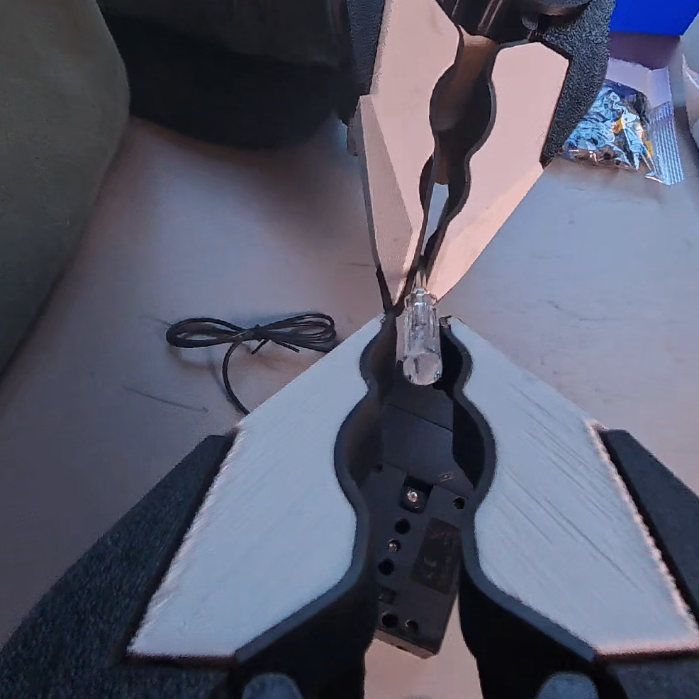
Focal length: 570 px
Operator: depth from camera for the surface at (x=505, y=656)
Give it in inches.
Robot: It's 2.7 in away.
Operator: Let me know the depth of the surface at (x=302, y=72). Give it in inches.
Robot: Around 14.3 in.
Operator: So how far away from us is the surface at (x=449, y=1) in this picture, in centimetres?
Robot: Around 19.5 cm.
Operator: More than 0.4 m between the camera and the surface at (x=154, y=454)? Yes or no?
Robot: No.
